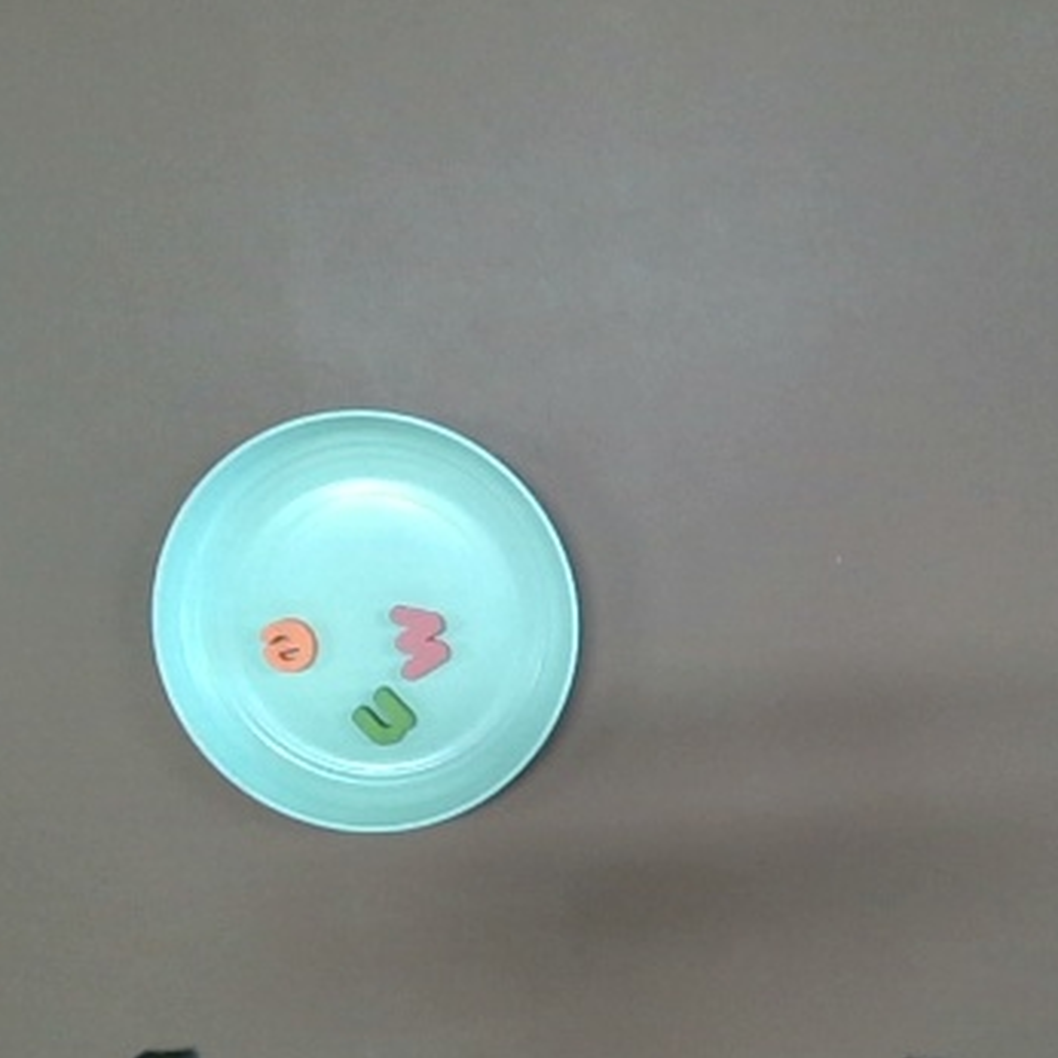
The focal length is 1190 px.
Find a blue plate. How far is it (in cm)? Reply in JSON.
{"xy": [365, 603], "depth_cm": 56.9}
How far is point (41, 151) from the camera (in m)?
0.54
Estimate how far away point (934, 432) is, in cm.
55.7
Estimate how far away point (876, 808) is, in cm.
58.6
